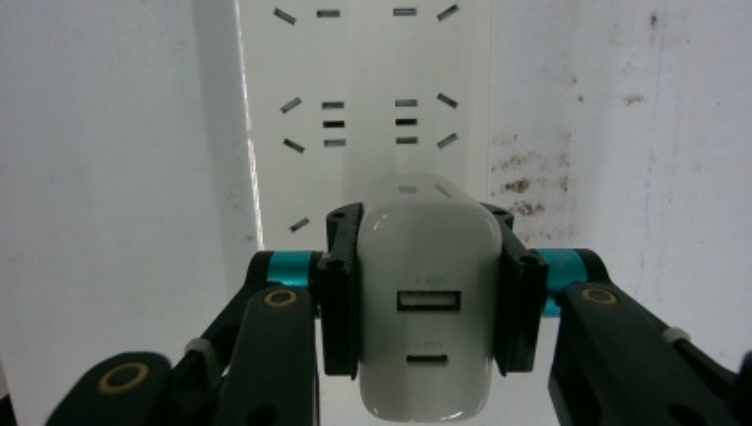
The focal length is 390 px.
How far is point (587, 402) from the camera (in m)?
0.064
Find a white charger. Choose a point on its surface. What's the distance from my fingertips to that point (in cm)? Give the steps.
Where the fingertips would meet: pixel (406, 235), depth ≈ 11.2 cm
White charger: pixel (430, 235), depth ≈ 7.9 cm
Ahead = object depth − fingertip depth = 7.9 − 11.2 = -3.3 cm
Right of the fingertips ≈ 0.2 cm
Down from the fingertips ≈ -0.2 cm
Distance = √(ahead² + right² + down²) = √((-3.3)² + 0.2² + (-0.2)²) = 3.3 cm
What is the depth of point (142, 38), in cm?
15.0
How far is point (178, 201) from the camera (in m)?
0.165
